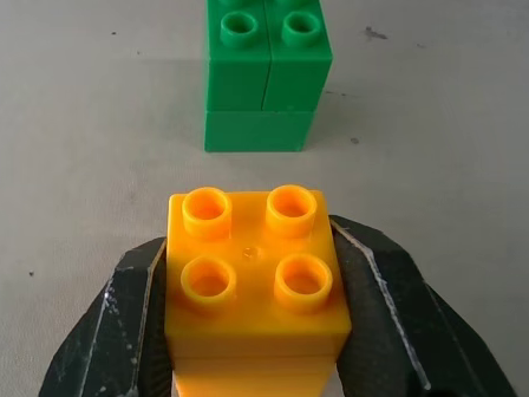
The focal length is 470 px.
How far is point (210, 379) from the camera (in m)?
0.090
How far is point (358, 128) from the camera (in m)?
0.136
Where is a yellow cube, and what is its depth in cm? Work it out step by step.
Pixel: (254, 297)
Endpoints: (167, 295), (344, 295)
Apparent size = 344 − 167 = 177 px
True size ≈ 3.1 cm
Distance from the camera = focal length × true size ÷ apparent size = 470 × 3.1 ÷ 177 = 8.2 cm
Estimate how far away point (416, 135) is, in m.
0.135
